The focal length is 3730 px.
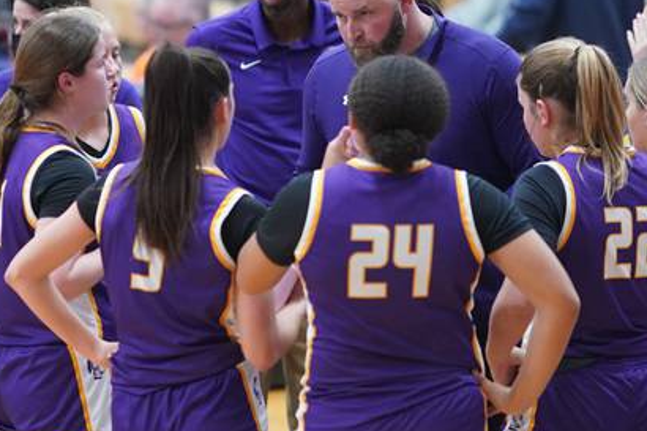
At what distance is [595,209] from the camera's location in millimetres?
7207

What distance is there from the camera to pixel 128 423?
7119 mm

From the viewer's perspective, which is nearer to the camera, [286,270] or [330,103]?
[286,270]

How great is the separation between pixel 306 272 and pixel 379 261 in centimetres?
17

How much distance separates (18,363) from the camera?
7938mm

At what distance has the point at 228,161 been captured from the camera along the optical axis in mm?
10285

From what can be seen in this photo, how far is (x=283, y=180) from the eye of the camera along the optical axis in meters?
10.2

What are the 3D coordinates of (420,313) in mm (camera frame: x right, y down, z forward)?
(173, 175, 6658)

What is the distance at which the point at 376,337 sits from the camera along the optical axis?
667 cm

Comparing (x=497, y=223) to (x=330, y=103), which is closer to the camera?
(x=497, y=223)

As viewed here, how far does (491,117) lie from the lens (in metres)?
8.72

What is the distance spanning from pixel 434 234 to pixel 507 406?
574 mm

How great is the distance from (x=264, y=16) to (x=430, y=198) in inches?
136

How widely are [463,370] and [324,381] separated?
262mm

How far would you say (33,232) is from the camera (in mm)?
7697

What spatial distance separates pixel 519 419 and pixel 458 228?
3.18 ft

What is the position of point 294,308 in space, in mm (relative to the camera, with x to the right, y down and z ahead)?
(-57, 182, 7285)

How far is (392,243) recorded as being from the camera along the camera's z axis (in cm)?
659

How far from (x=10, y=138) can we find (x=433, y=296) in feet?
4.82

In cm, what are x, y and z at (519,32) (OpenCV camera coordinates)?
(77, -72, 1458)

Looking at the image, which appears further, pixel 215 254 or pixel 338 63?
pixel 338 63
